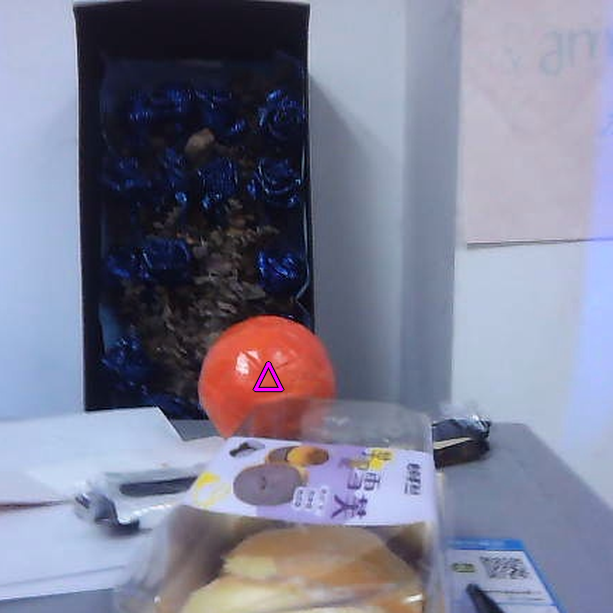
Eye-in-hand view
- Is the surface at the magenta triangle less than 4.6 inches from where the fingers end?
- No
